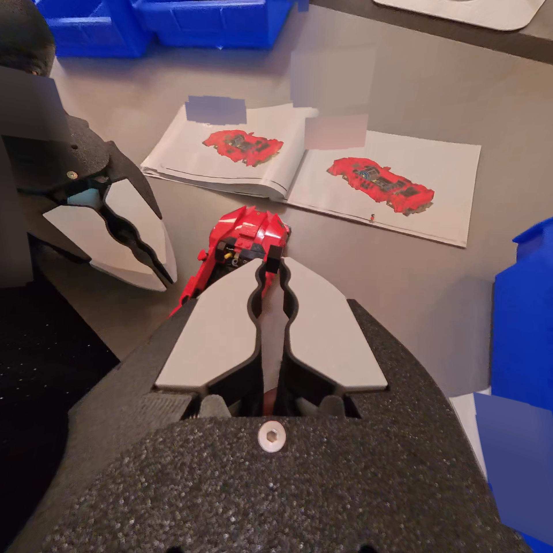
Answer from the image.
Q: The spot at pixel x=44, y=182 is how far from the camera?
A: 158mm
Q: The spot at pixel x=453, y=267 is how far from the camera?
A: 210mm
Q: The spot at pixel x=433, y=371 is how far from the camera?
A: 184mm
Q: The spot at pixel x=44, y=278 is how far from the camera?
A: 255mm
Q: The spot at pixel x=243, y=212 is how far from the camera?
A: 231mm
Q: The spot at pixel x=159, y=472 is how far from the camera?
A: 45mm
Q: How far are the spot at pixel x=44, y=278 and the spot at pixel x=159, y=472 from each other?
A: 315mm
